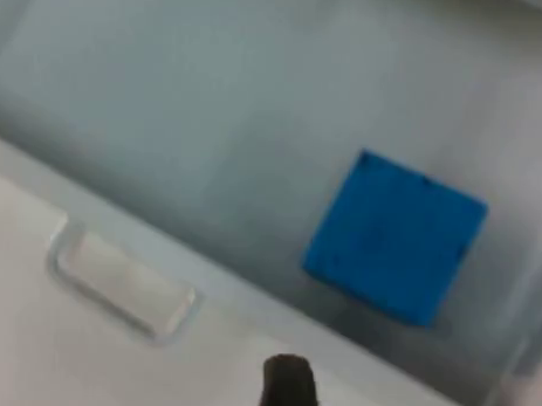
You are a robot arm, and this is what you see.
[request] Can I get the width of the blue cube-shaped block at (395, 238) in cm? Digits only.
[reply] 5.1
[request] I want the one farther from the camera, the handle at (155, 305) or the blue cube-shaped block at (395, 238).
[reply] handle
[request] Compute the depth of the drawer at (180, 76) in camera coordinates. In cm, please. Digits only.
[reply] 35.9
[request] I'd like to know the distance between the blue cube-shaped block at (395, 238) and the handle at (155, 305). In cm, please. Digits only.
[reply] 11.5
